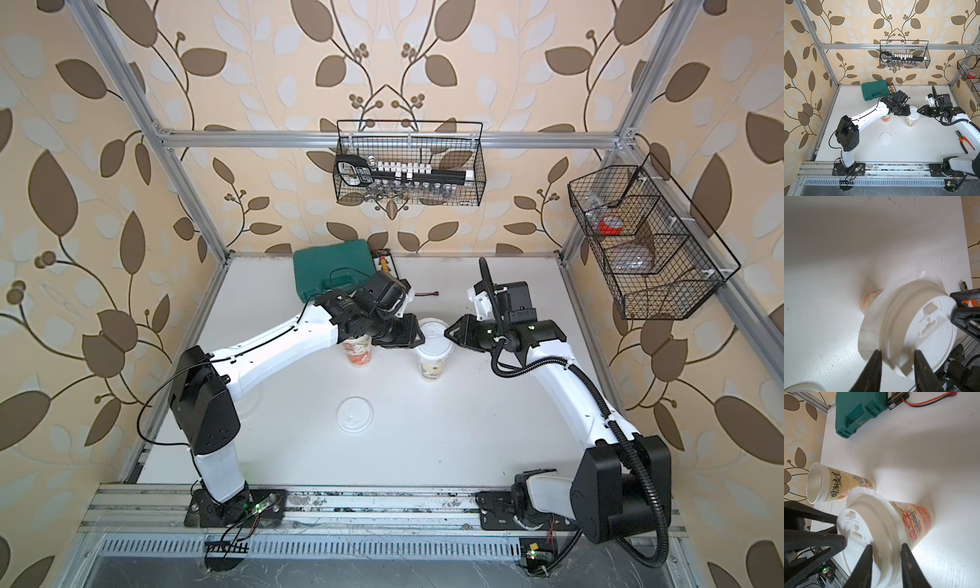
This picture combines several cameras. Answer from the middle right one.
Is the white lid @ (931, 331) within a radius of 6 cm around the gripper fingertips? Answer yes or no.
yes
